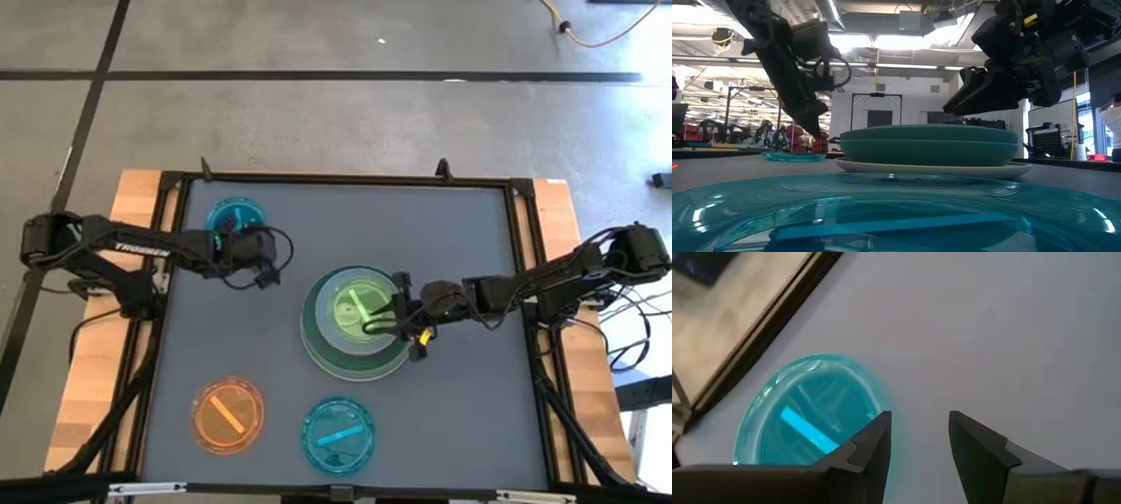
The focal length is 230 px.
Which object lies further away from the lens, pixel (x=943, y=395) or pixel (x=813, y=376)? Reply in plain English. Pixel (x=813, y=376), by depth.
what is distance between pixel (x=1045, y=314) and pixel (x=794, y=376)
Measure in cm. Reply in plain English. I get 22.2 centimetres.
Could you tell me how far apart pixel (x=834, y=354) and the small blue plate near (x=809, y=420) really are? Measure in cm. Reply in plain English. Straight line: 6.6 centimetres.
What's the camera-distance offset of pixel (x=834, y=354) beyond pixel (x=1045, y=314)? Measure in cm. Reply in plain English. About 5.9 centimetres further away.
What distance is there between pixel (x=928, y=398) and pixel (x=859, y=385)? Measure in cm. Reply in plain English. They're about 6.3 centimetres apart.
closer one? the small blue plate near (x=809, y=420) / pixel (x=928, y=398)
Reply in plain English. Pixel (x=928, y=398) is nearer.
